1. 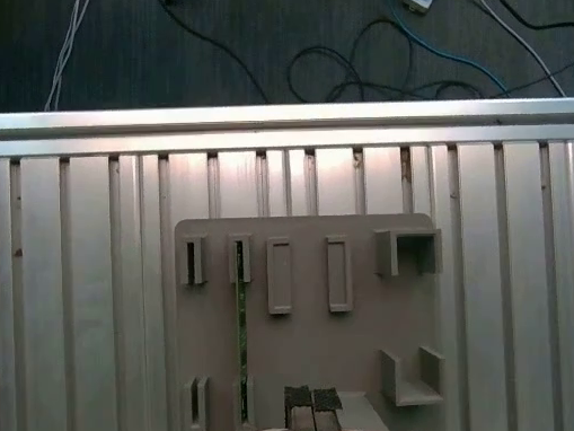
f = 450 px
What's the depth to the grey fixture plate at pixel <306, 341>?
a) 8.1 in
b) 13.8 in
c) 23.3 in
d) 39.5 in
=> b) 13.8 in
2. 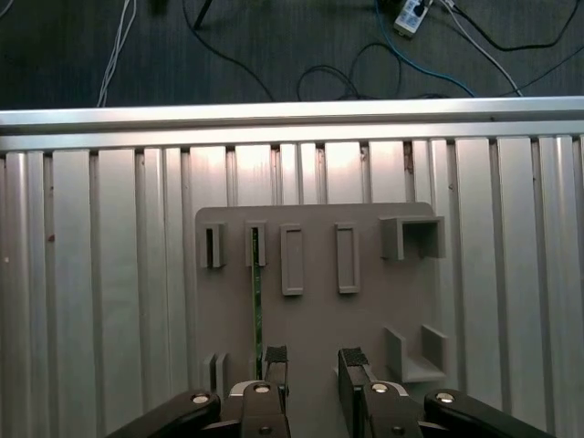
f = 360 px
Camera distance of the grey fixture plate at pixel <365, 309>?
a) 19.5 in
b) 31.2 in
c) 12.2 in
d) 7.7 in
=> c) 12.2 in
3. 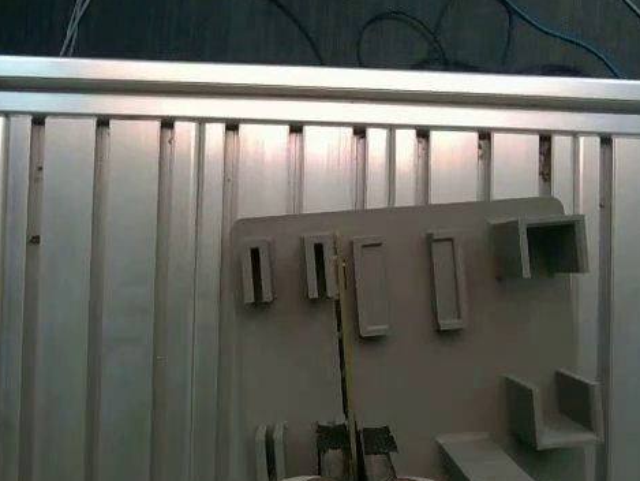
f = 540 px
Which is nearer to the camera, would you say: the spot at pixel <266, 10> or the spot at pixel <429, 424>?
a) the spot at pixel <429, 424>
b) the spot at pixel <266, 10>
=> a) the spot at pixel <429, 424>
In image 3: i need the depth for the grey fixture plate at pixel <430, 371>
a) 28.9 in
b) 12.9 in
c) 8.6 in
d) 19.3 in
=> b) 12.9 in
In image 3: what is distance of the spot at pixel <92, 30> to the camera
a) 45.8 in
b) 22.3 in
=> a) 45.8 in
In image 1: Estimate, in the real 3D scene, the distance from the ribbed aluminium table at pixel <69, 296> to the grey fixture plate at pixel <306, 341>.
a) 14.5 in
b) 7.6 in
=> b) 7.6 in
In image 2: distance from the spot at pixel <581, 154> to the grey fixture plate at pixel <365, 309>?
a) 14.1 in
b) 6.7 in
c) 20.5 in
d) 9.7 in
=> d) 9.7 in
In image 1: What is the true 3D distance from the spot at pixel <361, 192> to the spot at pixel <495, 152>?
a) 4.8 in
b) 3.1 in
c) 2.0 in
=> a) 4.8 in
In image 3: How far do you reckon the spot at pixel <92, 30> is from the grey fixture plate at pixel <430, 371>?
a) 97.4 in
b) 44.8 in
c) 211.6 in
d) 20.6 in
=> b) 44.8 in
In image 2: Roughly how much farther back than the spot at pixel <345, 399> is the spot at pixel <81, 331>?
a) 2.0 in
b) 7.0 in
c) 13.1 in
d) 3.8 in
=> b) 7.0 in
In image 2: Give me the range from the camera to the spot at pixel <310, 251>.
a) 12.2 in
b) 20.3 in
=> a) 12.2 in
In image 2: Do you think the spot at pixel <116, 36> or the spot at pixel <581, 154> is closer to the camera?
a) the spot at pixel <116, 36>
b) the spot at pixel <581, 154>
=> b) the spot at pixel <581, 154>
